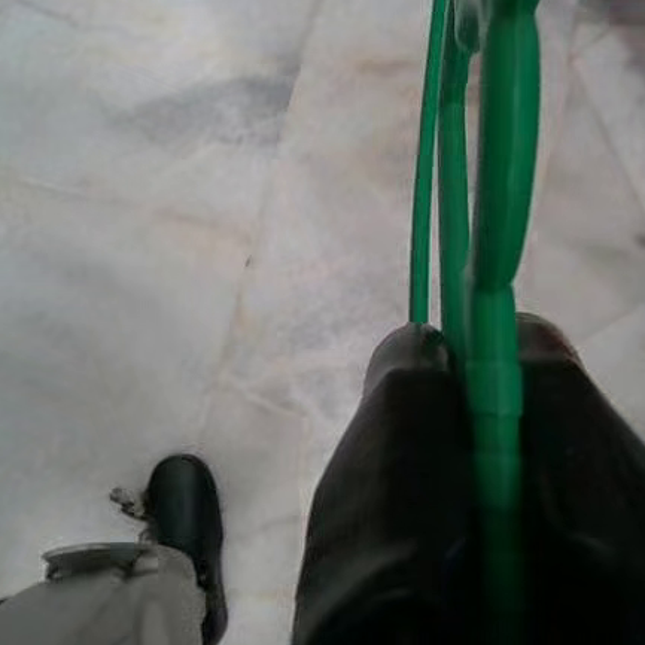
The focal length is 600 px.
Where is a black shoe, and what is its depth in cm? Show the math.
Pixel: (182, 504)
Opposite edges: (170, 456), (217, 644)
Size in pixels = sqrt((217 - 170)^2 + (644 - 456)^2) = 194 px
Actual size: about 18.8 cm
Distance = focal length * actual size / size in pixels = 600 * 18.8 / 194 = 58.1 cm
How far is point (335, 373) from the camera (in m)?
0.66
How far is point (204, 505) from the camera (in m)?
0.60
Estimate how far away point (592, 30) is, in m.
0.78
